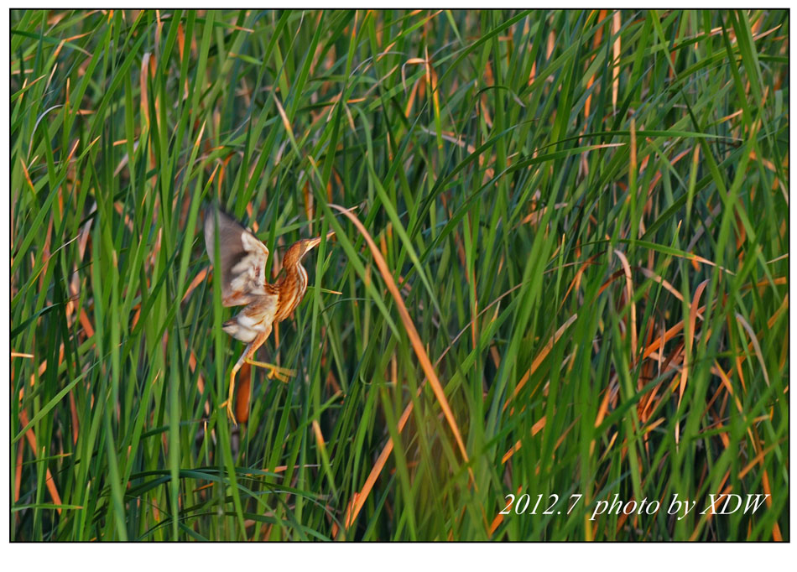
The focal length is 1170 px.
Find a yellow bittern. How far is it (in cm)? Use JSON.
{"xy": [253, 287], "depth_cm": 166.9}
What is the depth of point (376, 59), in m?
1.755
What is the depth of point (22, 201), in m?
1.740
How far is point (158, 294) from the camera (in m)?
1.683
